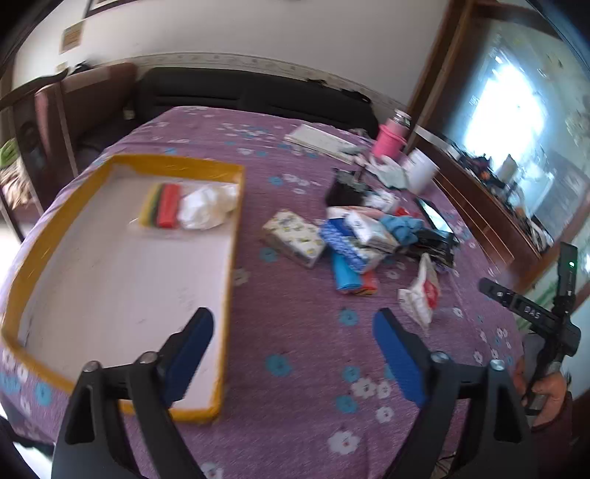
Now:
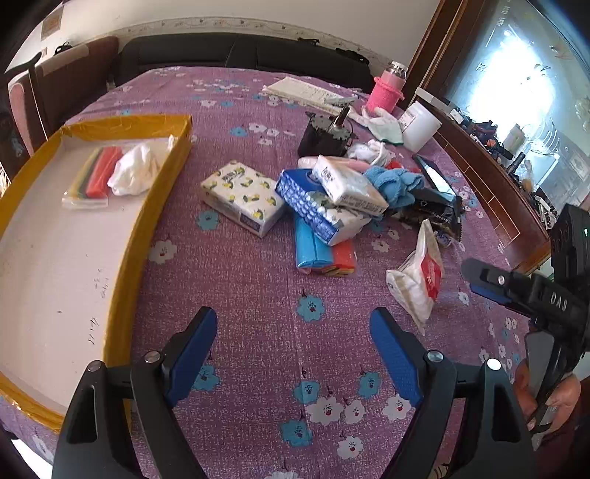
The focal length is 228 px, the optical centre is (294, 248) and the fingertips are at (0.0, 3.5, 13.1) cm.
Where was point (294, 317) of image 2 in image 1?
[338, 324]
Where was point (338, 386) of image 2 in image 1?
[371, 370]
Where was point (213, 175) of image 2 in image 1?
[271, 220]
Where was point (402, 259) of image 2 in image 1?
[408, 284]
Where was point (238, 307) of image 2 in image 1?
[299, 317]
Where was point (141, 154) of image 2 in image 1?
[208, 196]
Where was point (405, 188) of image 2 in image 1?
[410, 231]
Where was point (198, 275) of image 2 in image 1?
[268, 294]
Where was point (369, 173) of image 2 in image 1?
[384, 220]
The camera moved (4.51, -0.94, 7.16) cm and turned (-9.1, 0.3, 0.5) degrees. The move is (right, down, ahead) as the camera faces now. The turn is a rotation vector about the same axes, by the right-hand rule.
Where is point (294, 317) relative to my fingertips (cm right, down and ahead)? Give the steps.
Match in image 1: (338, 324)
Lens distortion: too large to triangulate
Depth by eye ≈ 16.1 cm
Right of the camera ≈ 0.0 cm
Down from the camera ≈ 5.1 cm
Offset = (right, down, depth) - fingertips = (0.0, 5.1, 16.1) - (0.0, 3.5, 13.1) = (0.0, 1.6, 3.0) cm
Is that point where the fingertips would close? no
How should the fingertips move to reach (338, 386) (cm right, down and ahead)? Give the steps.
Match in image 1: (371, 370)
Lens distortion: significant, but it mostly cancels in the depth
Without the rotation = (371, 370) rotated by (9.1, -0.3, -0.5) degrees = (365, 326)
Parallax in y = 326 - 386 = -60 px
Pixels from centre = 326 - 248 = 78 px
Depth = (focal length × move down - pixels from centre × move ahead) / parallax = (228 × (-0.94) - 78 × 7.16) / (-60) = (-214.32 - 558.48) / (-60) = -772.8 / (-60) = 12.9 cm
Right of the camera ≈ 3.0 cm
Down from the camera ≈ 9.2 cm
Offset = (right, down, depth) - fingertips = (3.0, 9.2, 12.9) - (0.0, 3.5, 13.1) = (3.0, 5.7, -0.2) cm
Is that point where the fingertips would close? no
